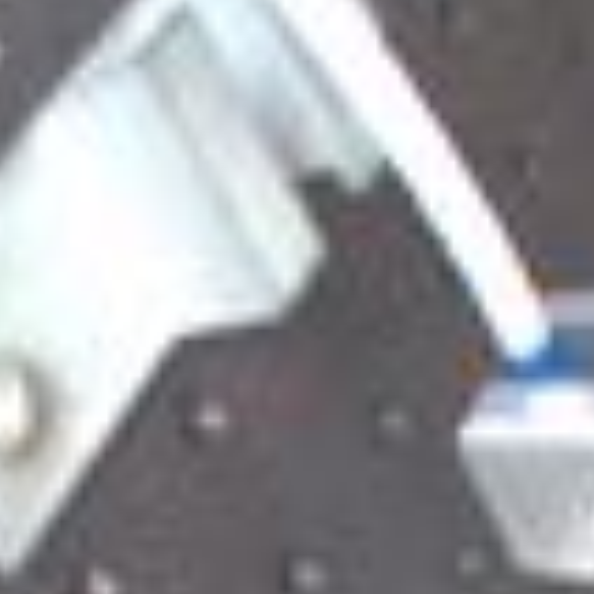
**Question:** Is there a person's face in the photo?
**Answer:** No, there isn't.

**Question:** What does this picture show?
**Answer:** A blurry close-up shows pale metal parts and a curved white tube with a blue end over a dark surface dotted with small spots.

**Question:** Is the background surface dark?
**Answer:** Yes, it's dark.

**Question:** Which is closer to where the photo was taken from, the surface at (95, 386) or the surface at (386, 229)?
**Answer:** the surface at (95, 386)

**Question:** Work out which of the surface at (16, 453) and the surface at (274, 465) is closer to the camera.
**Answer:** the surface at (16, 453)

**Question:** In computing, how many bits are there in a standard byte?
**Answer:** Eight bits.

